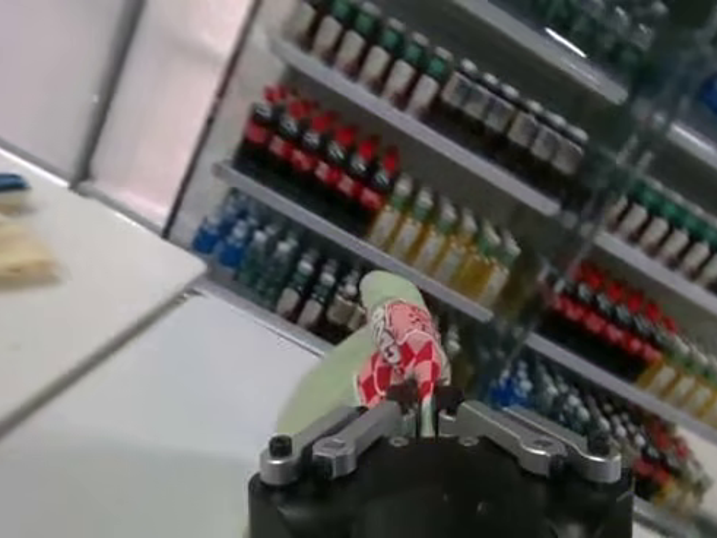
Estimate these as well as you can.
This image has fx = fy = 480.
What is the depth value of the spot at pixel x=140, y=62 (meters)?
Roughly 2.04 m.

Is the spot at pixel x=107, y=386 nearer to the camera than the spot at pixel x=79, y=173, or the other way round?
The spot at pixel x=107, y=386.

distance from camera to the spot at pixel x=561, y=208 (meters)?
Roughly 1.32 m.

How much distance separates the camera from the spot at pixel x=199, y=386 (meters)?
Roughly 0.46 m.

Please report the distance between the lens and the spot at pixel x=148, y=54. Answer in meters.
Roughly 2.03 m.

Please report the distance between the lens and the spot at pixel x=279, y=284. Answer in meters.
Roughly 1.45 m.

